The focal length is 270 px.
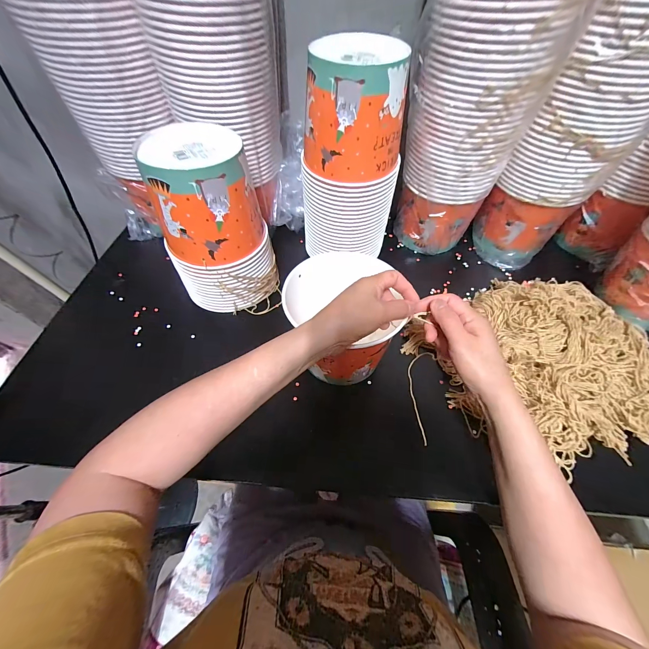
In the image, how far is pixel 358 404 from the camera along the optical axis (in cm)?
49.8

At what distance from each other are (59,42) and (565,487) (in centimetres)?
76.9

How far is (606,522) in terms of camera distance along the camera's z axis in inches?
37.00

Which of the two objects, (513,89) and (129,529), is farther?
(513,89)

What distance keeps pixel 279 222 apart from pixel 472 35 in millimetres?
380

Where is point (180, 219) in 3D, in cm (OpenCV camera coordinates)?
(-18.6, -13.5, 35.2)

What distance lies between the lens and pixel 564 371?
383 millimetres

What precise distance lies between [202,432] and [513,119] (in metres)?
0.548

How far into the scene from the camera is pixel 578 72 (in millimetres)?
355

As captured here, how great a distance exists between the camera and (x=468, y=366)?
27.6cm

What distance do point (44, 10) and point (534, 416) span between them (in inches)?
30.43

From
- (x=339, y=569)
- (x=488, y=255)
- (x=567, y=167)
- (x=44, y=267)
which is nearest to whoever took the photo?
(x=339, y=569)

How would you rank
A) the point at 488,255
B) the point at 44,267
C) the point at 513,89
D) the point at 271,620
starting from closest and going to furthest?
the point at 271,620
the point at 513,89
the point at 488,255
the point at 44,267

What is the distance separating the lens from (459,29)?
0.342 metres

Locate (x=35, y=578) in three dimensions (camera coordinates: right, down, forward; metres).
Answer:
(-0.169, 0.148, 0.159)

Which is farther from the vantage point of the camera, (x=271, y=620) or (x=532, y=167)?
(x=532, y=167)

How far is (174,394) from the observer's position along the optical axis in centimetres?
24.8

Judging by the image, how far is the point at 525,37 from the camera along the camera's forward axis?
0.312 meters

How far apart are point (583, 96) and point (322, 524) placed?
2.418ft

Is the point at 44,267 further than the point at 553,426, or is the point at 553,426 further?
the point at 44,267

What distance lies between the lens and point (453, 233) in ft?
1.762

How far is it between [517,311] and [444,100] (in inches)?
13.01

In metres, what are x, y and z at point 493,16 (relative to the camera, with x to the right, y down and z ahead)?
(0.197, -0.360, 0.319)
